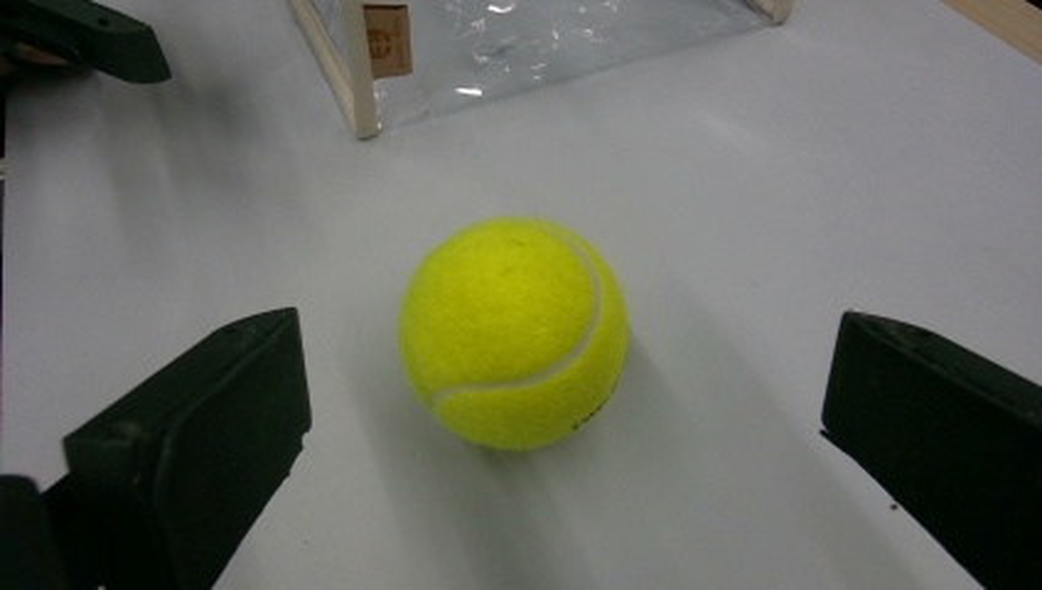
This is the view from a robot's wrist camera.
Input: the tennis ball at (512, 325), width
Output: about 6.1 cm
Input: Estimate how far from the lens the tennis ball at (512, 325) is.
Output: about 12.6 cm
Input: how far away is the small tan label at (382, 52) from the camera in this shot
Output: about 21.9 cm
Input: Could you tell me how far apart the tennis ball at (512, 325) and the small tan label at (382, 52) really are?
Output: about 15.2 cm
